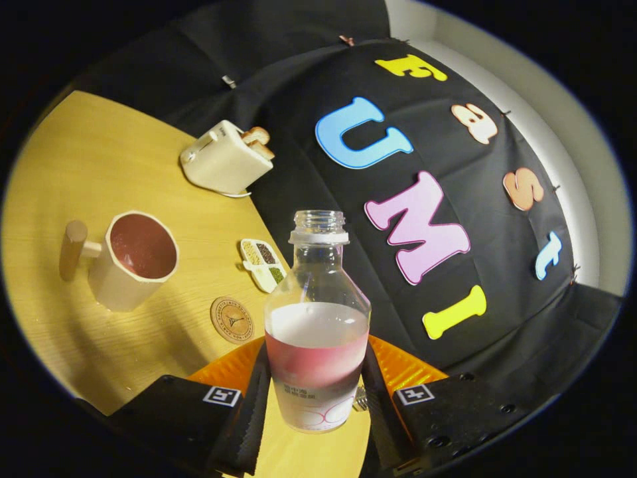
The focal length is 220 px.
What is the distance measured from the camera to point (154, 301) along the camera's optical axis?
0.684ft

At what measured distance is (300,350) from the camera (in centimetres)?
9.1

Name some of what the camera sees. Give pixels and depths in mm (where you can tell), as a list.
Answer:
- bottle (318, 318): 96 mm
- cream toaster (226, 159): 418 mm
- round cork coaster (233, 320): 289 mm
- wooden table (88, 159)
- cup (135, 261): 169 mm

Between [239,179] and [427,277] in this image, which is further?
[427,277]

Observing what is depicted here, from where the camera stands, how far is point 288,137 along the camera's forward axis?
72.8cm

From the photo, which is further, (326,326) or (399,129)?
(399,129)

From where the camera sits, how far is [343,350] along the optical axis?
0.093 meters

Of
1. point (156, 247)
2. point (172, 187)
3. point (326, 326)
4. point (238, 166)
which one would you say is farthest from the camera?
point (238, 166)

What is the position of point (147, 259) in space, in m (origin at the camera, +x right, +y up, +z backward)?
(-0.176, -0.022, -0.172)

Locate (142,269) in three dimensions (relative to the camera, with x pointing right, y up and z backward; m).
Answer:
(-0.187, -0.034, -0.173)

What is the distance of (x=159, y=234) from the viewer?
0.166 metres

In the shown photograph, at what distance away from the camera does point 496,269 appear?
25.29 inches

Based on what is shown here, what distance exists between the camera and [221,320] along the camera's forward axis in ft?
0.889

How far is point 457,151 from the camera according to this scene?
2.109 ft

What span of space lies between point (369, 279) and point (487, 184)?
63.5cm

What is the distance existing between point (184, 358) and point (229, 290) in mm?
167

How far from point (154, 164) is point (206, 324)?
1.314 feet

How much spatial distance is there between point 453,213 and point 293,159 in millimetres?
607
